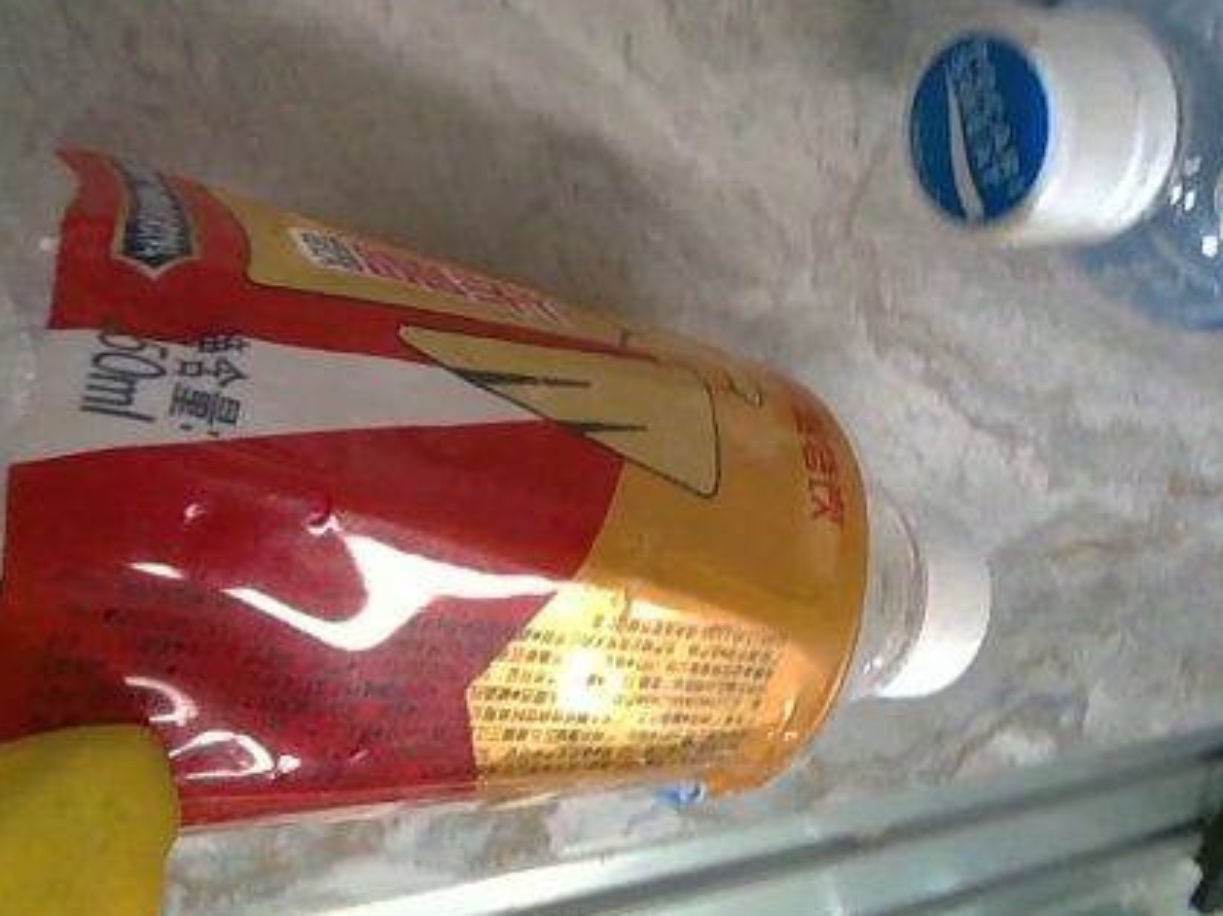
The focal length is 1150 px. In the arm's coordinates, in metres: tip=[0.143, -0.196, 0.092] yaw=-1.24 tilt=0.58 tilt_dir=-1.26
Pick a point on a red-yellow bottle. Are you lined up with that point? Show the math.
Red-yellow bottle: at (407, 581)
Spot straight below the gripper: (603, 633)
Offset right in the image ~ -0.017 m
Offset up in the image ~ 0.013 m
Image right, in the arm's axes = (cos(yaw), sin(yaw)) = (cos(-1.24), sin(-1.24)) = (0.325, -0.946)
Image up, in the arm's axes = (-sin(yaw), cos(yaw)) = (0.946, 0.325)
Move = offset right * image right + offset up * image up = -0.017 * (0.325, -0.946) + 0.013 * (0.946, 0.325) = (0.007, 0.020) m
Target = tip + move = (0.143, -0.196) + (0.007, 0.020) = (0.150, -0.176) m
Distance to move = sqrt(0.007**2 + 0.020**2) = 0.021 m
Lined up (within 0.02 m)? 0.021 >= 0.02, so no
